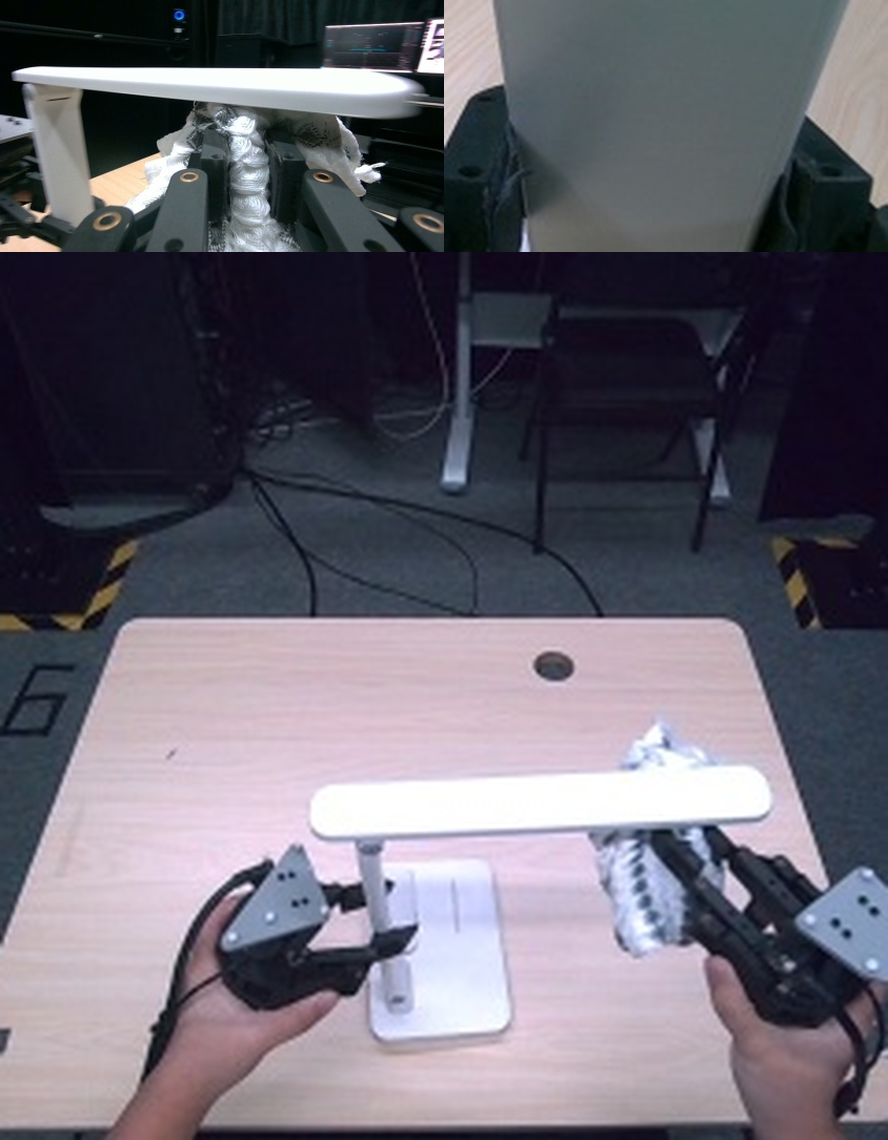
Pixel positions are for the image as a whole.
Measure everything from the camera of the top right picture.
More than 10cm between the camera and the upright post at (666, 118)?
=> No
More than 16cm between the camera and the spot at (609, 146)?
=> No
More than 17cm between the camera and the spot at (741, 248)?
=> No
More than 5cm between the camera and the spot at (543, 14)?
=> Yes
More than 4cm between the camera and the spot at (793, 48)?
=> Yes
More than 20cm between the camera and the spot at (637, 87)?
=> No
